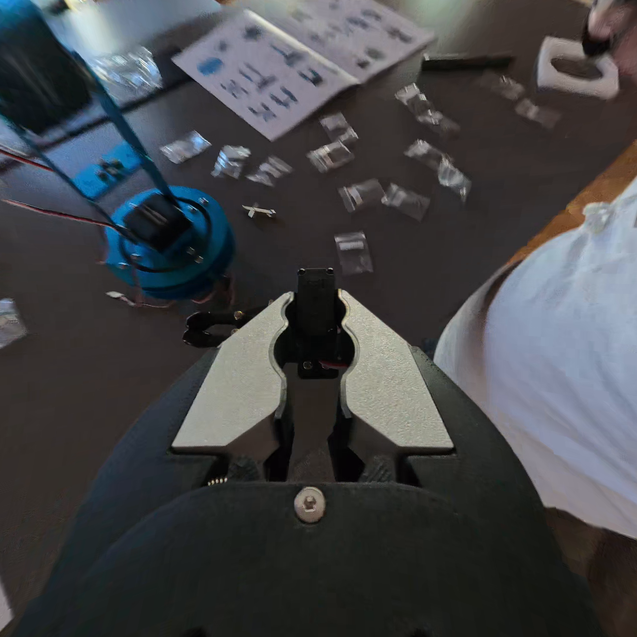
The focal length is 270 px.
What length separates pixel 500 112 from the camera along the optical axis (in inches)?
17.05

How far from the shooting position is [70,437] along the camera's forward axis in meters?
0.269

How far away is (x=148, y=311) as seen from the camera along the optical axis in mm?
316

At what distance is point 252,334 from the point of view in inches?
3.98

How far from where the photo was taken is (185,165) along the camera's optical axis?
39.8 centimetres

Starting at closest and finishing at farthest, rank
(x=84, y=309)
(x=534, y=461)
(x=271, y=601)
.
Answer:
(x=271, y=601) < (x=534, y=461) < (x=84, y=309)

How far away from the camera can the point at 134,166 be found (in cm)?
20.5

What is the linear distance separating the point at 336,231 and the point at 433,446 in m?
0.327

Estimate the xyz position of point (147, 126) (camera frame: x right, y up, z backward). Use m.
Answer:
(-0.274, 0.307, -0.428)

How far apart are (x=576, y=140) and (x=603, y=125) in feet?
0.203

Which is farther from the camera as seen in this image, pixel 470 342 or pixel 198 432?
pixel 470 342

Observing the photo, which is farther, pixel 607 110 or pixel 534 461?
pixel 607 110

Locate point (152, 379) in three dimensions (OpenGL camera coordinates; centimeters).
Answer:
(-17.9, -6.6, -28.9)

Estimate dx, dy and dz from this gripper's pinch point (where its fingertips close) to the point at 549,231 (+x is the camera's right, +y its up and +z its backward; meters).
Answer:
(0.418, 0.143, -0.331)

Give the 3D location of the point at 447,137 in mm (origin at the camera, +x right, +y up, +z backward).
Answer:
(200, 281, -414)

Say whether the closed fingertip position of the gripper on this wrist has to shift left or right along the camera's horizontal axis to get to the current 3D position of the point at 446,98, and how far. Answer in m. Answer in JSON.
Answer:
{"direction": "right", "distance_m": 0.214}

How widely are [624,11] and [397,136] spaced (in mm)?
238

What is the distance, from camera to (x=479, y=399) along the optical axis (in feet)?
1.052

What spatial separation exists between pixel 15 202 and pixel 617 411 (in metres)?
0.701

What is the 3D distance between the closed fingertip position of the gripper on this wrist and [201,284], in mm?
164

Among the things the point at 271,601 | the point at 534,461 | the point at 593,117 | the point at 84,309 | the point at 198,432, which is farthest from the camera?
the point at 593,117

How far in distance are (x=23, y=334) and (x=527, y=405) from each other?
0.553 m

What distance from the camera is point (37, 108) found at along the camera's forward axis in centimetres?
14.7

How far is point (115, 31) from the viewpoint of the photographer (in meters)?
1.219

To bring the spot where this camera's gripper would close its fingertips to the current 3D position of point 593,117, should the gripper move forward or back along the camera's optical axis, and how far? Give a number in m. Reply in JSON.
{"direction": "forward", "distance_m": 0.273}

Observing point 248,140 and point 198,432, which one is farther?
point 248,140

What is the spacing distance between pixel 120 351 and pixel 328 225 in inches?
11.49
